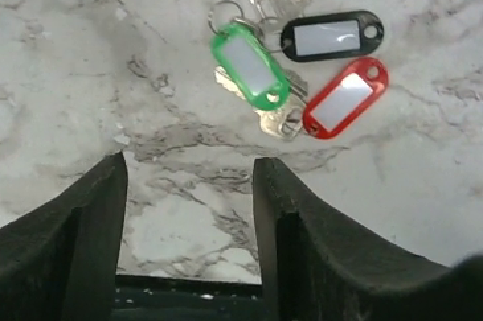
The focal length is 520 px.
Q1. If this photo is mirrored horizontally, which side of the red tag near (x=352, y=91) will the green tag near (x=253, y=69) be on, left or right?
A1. right

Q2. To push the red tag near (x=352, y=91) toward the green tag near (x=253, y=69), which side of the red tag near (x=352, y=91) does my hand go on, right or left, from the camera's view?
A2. right

